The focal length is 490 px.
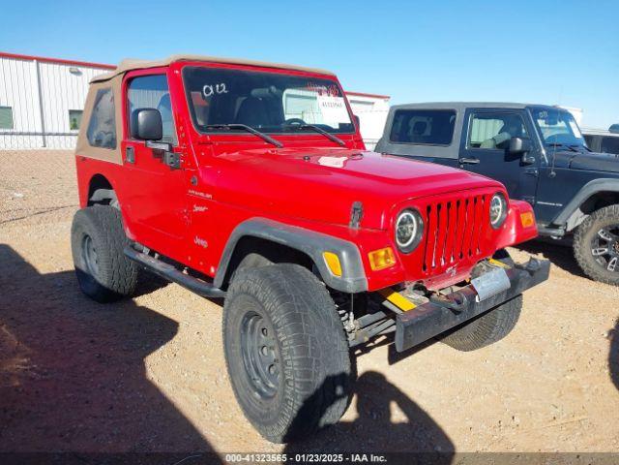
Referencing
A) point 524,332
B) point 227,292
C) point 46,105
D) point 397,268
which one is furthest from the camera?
point 46,105

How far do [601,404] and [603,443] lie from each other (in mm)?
451

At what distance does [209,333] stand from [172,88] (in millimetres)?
1957

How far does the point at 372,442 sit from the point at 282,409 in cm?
61

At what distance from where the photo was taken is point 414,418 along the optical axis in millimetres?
3006

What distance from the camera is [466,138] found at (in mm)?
6457

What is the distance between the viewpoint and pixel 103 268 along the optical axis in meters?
4.32

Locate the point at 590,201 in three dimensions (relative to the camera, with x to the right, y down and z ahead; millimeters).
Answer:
(3329, -361, 5785)

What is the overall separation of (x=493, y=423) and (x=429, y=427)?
406 mm

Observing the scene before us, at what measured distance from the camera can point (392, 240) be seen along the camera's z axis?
2471 mm

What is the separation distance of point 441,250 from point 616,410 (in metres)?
1.66

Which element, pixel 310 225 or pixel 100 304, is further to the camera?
pixel 100 304

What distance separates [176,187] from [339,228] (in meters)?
1.50

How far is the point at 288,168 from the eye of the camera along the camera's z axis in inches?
119

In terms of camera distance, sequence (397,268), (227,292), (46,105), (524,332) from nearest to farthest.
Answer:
(397,268)
(227,292)
(524,332)
(46,105)

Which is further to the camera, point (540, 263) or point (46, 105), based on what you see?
point (46, 105)

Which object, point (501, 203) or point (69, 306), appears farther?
point (69, 306)

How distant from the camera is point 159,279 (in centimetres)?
531

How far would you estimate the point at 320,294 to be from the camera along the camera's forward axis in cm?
253

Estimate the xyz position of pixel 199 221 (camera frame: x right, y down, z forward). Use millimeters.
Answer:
(-749, -76, 3330)

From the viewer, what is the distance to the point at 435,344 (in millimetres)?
3984

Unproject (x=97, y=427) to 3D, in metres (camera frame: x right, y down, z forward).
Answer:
(-1.22, 1.12, 2.82)

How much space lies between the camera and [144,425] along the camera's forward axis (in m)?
2.85
